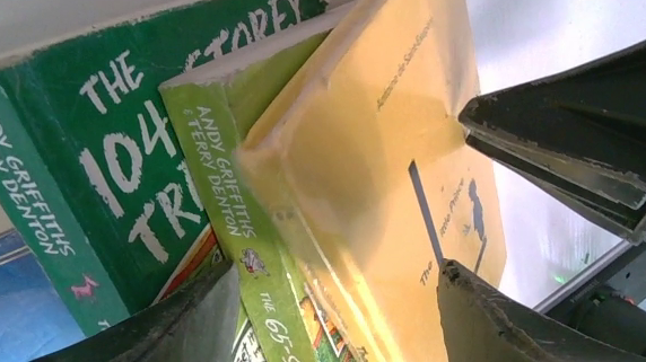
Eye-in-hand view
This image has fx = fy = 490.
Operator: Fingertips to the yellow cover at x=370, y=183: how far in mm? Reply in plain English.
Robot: From the end effector fingertips to the yellow cover it is 28 mm.
